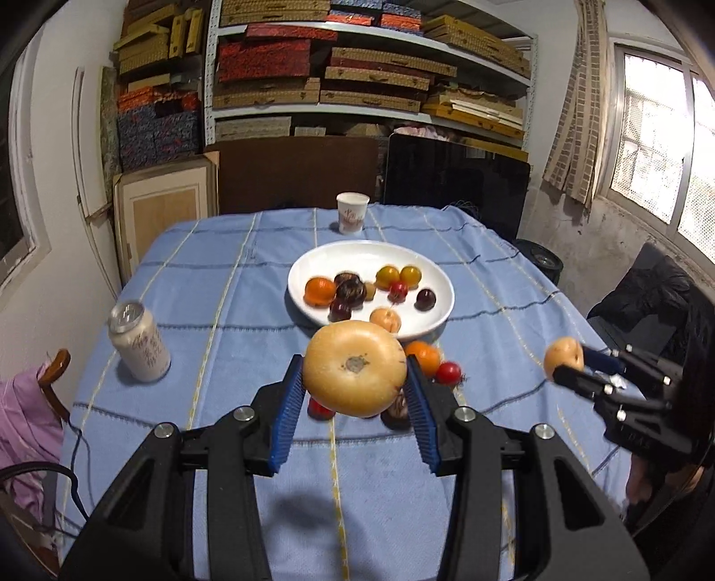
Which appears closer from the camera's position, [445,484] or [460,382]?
[445,484]

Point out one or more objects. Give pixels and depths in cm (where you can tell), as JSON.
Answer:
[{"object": "paper cup", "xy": [352, 212], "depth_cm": 58.6}, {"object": "white plate", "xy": [428, 322]}, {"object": "pale yellow round fruit", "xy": [355, 367], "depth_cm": 10.2}, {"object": "blue tablecloth", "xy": [250, 313], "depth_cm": 38.9}, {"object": "drink can", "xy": [139, 344], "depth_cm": 23.5}]

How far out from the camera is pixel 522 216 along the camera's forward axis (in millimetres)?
1654

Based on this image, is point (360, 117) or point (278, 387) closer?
point (278, 387)

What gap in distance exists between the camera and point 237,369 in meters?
0.309

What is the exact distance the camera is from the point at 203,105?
3.228ft

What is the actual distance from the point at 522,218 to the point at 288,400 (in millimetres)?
2064

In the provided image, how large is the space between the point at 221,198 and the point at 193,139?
15.53 inches

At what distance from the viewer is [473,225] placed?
2.353 ft

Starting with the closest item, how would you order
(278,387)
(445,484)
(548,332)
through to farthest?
(278,387) → (445,484) → (548,332)

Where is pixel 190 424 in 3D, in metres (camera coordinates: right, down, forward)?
(-0.178, 0.142, 0.238)

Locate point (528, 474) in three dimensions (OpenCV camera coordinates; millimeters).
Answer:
(49, 50, 52)

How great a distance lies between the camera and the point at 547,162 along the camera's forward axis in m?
1.258

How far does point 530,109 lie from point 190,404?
2.233 m

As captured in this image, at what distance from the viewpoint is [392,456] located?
24.1 centimetres

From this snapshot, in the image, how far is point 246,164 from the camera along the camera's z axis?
3.924 ft

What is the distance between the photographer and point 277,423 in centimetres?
7.6

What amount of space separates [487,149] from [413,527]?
174.5 cm
